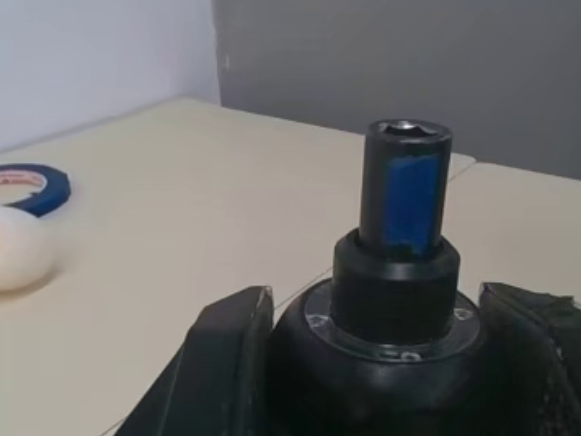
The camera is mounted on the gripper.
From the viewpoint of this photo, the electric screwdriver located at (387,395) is 7.3cm away.
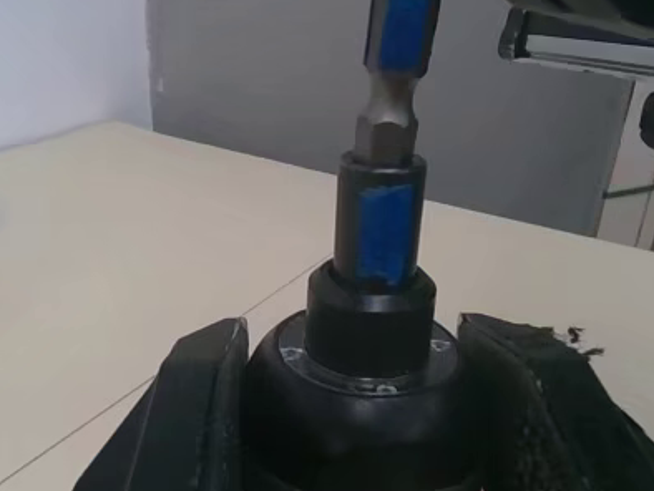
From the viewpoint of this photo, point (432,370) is 8.2cm away.
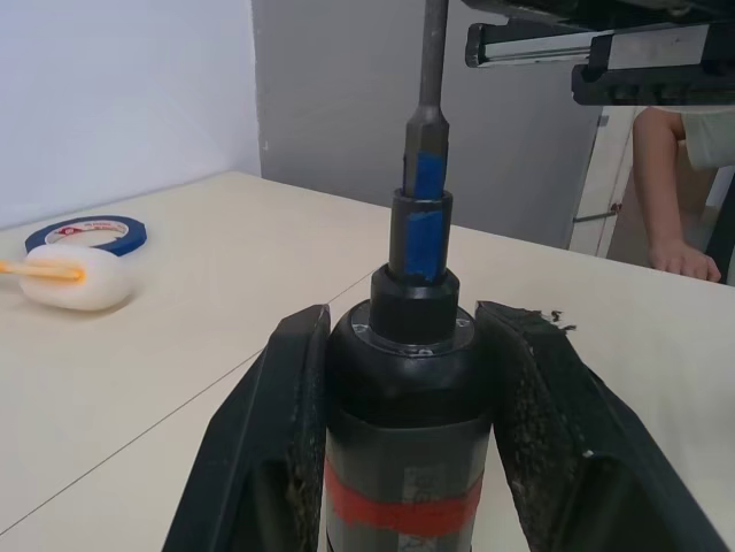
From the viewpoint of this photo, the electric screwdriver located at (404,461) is 7.9cm away.
